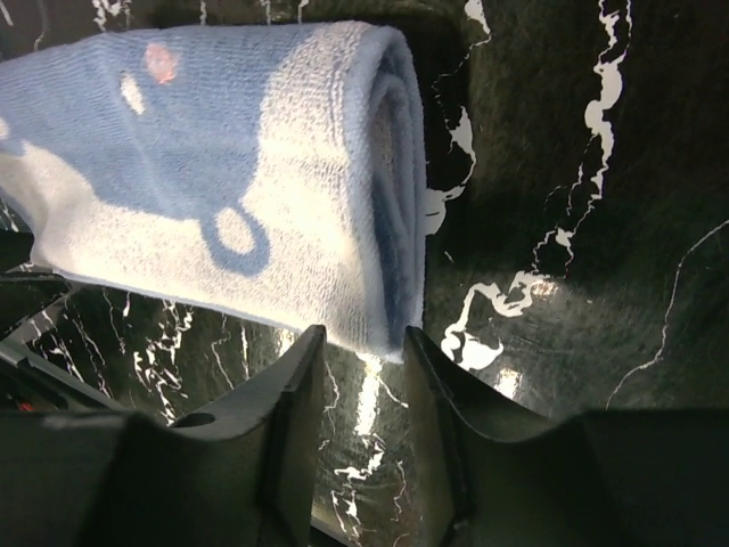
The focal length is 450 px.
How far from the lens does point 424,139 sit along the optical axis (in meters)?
0.145

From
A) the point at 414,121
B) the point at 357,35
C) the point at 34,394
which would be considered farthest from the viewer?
the point at 34,394

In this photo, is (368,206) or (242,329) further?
(242,329)

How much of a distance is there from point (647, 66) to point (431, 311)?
10.5 centimetres

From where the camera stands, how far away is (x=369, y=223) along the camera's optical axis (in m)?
0.132

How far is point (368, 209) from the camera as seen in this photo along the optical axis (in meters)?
0.129

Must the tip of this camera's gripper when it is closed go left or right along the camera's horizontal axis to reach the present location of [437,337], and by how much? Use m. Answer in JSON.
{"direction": "right", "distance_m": 0.030}

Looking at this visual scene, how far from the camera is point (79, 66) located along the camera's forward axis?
158 mm

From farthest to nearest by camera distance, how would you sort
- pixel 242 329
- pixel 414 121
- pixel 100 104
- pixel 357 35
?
pixel 242 329 > pixel 100 104 > pixel 414 121 > pixel 357 35

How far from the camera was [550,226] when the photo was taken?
0.140 metres

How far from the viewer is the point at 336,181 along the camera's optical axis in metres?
0.127

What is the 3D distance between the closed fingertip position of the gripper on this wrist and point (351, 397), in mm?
90

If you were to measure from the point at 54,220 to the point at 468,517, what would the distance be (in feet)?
0.831

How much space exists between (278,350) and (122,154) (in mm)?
118

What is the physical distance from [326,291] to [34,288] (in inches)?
7.22

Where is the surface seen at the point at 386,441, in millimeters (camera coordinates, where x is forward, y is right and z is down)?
(232, 9, 85)

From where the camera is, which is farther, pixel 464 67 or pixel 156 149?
pixel 156 149

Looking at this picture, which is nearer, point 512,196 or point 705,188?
point 705,188

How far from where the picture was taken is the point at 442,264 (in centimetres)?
16.5

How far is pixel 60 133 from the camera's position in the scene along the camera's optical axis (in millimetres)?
187

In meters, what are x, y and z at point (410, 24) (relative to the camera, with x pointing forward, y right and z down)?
(0.131, 0.012, -0.075)

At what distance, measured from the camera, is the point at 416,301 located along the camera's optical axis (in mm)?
165

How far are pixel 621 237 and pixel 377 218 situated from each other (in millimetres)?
73

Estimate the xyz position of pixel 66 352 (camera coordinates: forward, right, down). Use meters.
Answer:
(0.378, -0.259, 0.064)

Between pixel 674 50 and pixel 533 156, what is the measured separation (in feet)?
0.133

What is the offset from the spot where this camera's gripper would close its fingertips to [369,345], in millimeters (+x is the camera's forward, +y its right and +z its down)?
(9, 2, 4)

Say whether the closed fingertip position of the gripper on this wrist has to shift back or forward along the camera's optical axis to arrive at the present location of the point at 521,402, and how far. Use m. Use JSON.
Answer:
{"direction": "forward", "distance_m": 0.030}
